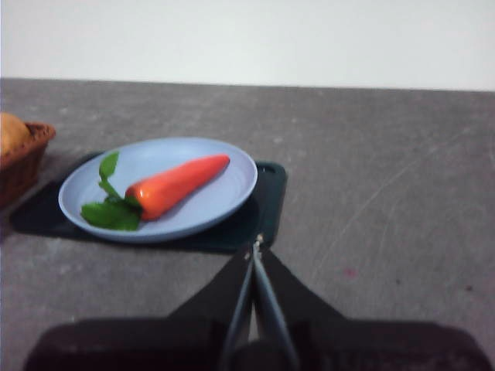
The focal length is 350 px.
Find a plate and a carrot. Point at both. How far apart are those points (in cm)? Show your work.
Plate: pixel (205, 208), depth ≈ 35.7 cm
Carrot: pixel (158, 192), depth ≈ 32.6 cm
Gap across the image ≈ 4.2 cm
Depth gap = 35.7 - 32.6 = 3.1 cm
Total distance = √(gap across the image² + depth gap²) = √(4.2² + 3.1²) = 5.2 cm
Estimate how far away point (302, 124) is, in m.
0.567
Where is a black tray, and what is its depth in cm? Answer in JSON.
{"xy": [39, 216], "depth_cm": 35.7}
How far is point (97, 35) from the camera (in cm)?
77.9
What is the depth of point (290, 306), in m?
0.084
